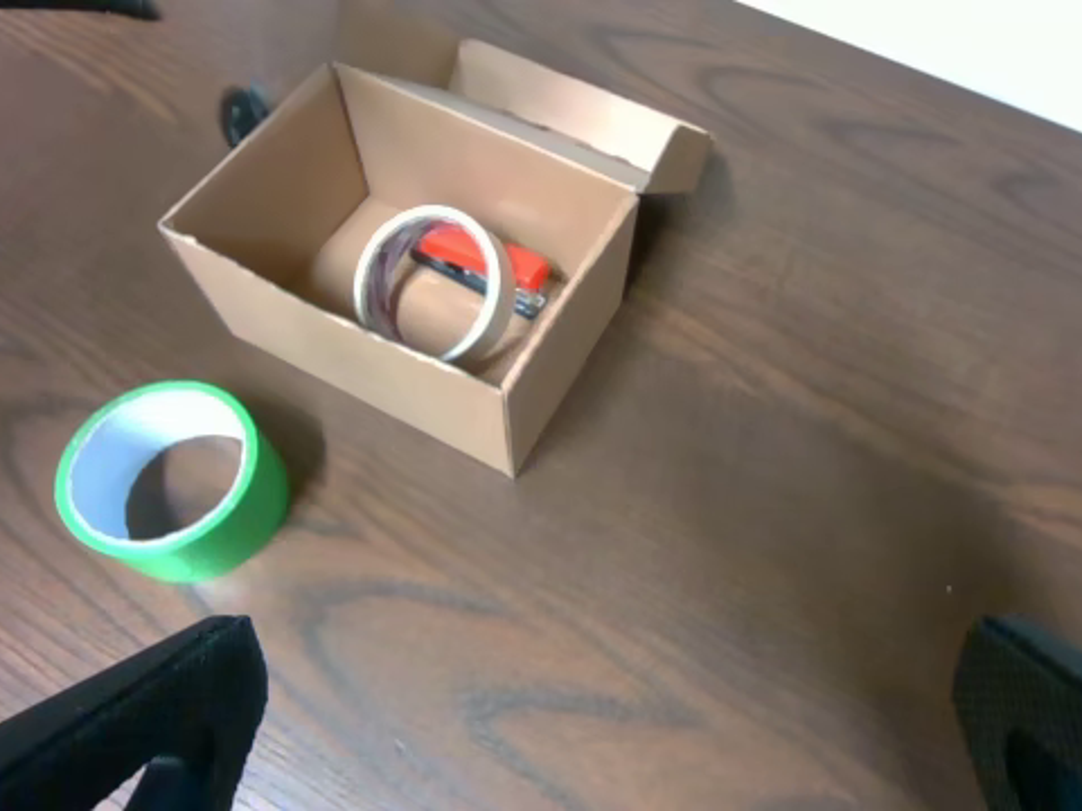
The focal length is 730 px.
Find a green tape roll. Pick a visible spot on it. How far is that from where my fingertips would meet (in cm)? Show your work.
Where the fingertips would meet: pixel (602, 671), depth ~ 9.5 cm
Green tape roll: pixel (172, 413), depth ~ 37.1 cm
Ahead = object depth - fingertip depth = 37.1 - 9.5 = 27.6 cm
Right of the fingertips ~ -22.0 cm
Down from the fingertips ~ -2.9 cm
Distance = sqrt(ahead**2 + right**2 + down**2) = sqrt(27.6**2 + (-22.0)**2 + (-2.9)**2) = 35.4 cm
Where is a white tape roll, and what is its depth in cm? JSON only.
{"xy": [427, 215], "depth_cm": 40.3}
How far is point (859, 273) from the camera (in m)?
0.484
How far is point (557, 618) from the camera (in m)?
0.367
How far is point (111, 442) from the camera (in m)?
0.358
